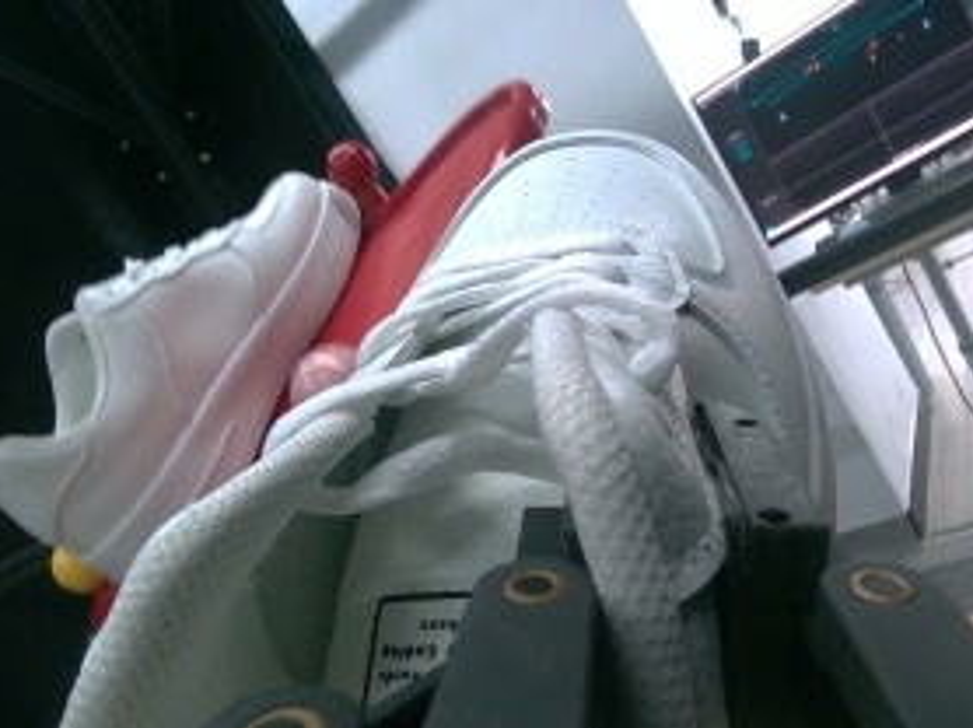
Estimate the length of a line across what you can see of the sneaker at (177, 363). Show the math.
True size ≈ 25.8 cm
Endpoints: (10, 516), (354, 203)
Size in the image = √((354 − 10)² + (516 − 203)²) = 465 px
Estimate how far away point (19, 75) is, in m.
1.406
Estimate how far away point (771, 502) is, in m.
0.083
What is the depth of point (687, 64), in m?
1.642
